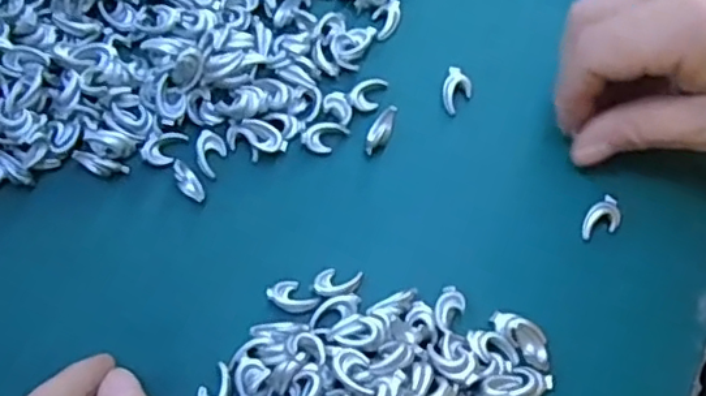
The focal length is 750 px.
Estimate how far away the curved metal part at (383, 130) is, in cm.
31.3
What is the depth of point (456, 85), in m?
0.32
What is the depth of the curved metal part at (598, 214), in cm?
30.1
